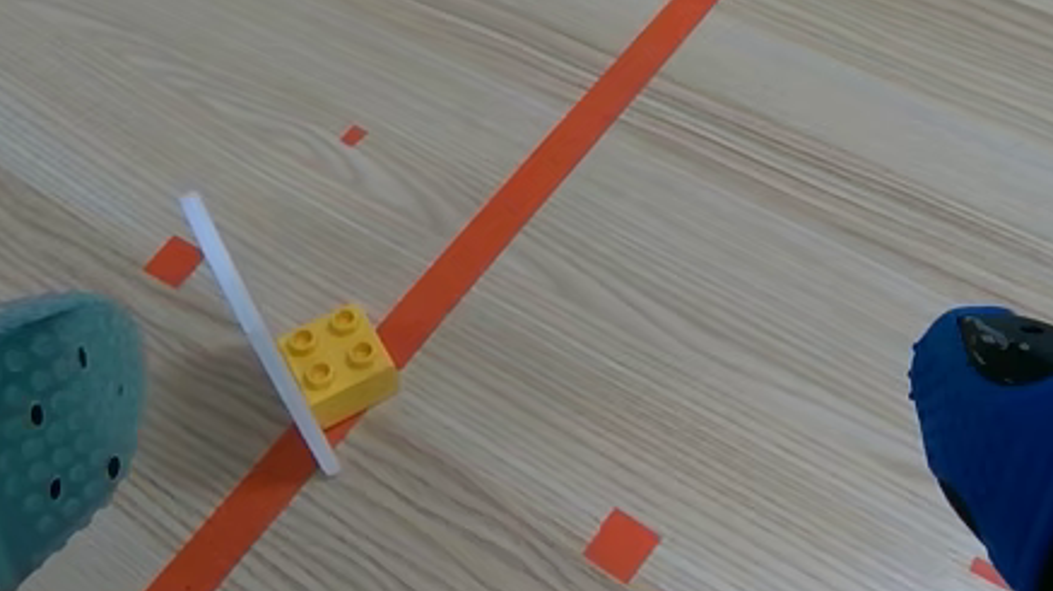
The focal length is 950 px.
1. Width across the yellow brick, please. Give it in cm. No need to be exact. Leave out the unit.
3
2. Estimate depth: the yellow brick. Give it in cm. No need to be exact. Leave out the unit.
33
